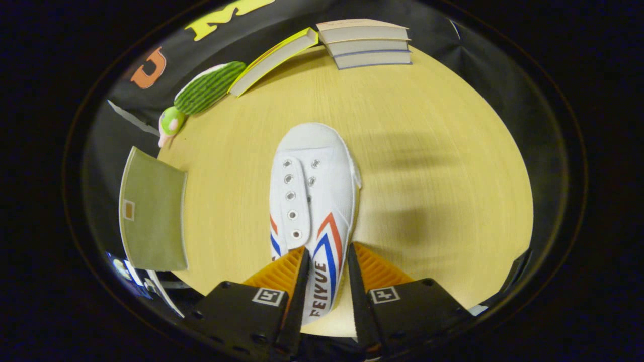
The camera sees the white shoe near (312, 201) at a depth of 14 cm.
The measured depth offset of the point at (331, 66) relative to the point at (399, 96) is 8 cm.
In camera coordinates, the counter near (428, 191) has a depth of 14 cm.
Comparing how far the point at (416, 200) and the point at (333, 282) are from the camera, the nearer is the point at (333, 282).
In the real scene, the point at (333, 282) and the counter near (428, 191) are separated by 14 cm, point to point.
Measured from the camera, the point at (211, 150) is 27 cm away.
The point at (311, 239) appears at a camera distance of 13 cm.
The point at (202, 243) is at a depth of 20 cm.
